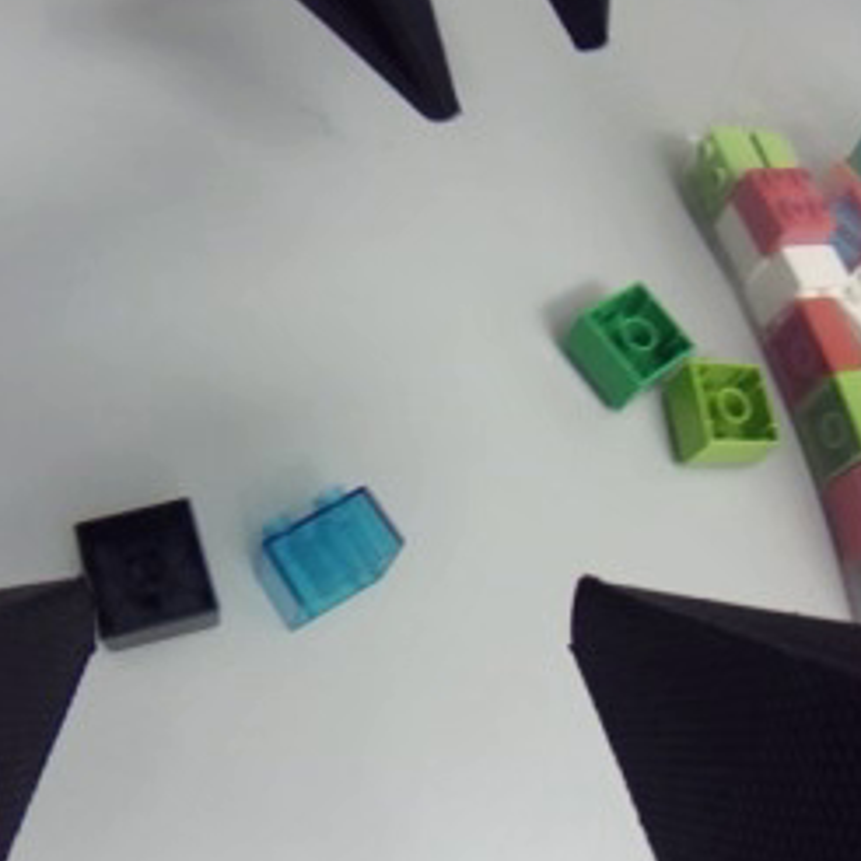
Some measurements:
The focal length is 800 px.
> Please estimate the real-world length of the blue brick at pixel column 330, row 554, taking its longest visible dimension. Give it in centimeters. Number only.
3.6
> In this image, is the blue brick at pixel column 330, row 554 narrower than 4.1 cm?
yes
> What's the depth to the blue brick at pixel column 330, row 554 in centimeters? Number only.
19.9
